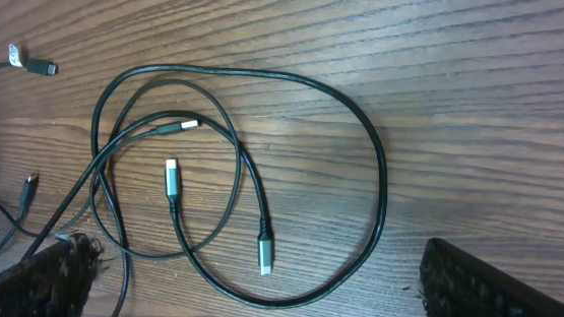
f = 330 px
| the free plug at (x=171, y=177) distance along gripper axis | 14.9 centimeters |
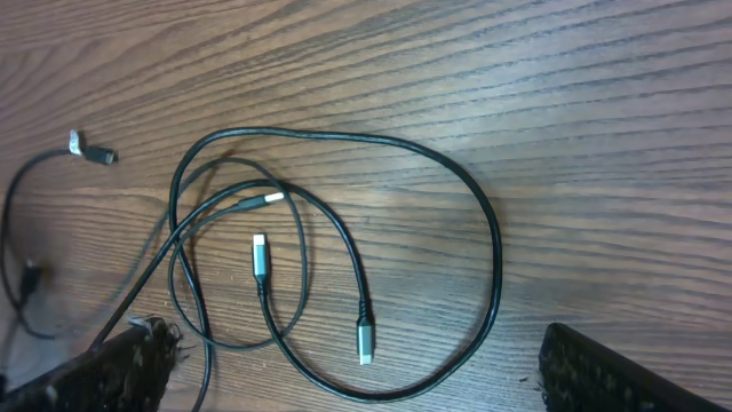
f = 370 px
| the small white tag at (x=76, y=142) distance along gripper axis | 21.8 centimeters |
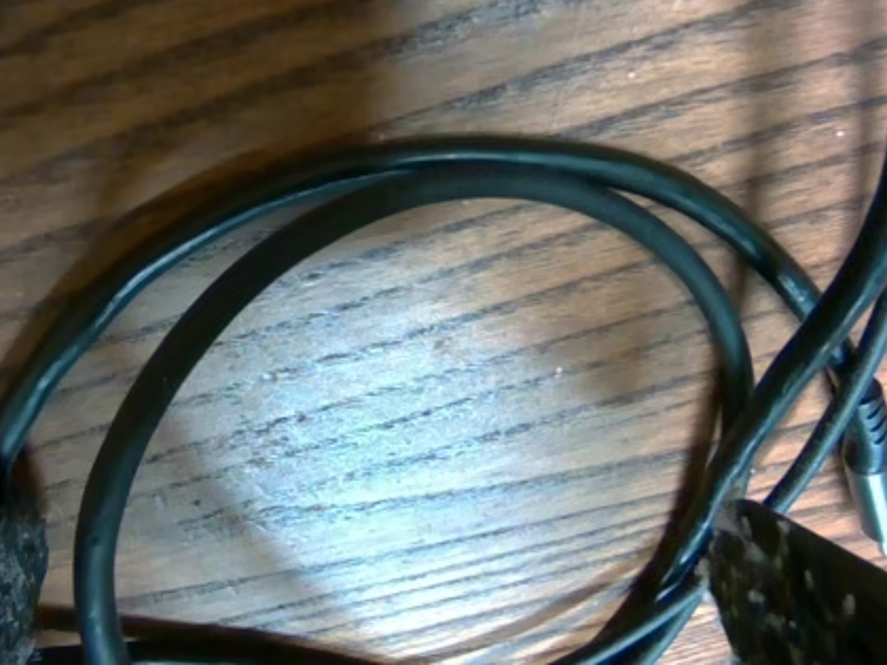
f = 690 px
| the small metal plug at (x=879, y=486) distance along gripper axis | 2.1 centimeters |
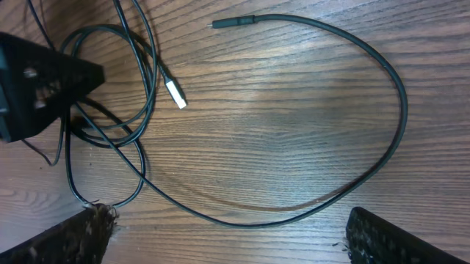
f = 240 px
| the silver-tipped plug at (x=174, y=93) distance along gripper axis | 15.8 centimeters |
